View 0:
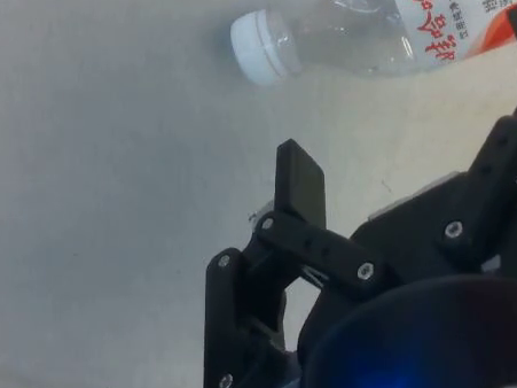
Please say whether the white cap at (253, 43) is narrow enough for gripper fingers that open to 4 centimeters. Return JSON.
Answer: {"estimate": true}
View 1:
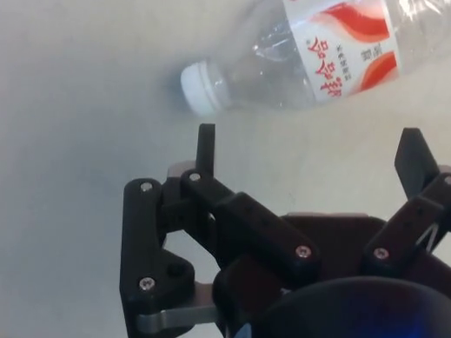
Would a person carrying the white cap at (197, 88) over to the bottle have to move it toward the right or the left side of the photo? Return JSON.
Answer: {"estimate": "right"}
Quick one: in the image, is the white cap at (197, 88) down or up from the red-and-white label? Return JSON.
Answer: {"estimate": "down"}
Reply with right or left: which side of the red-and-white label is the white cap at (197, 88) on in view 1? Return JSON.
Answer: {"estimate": "left"}
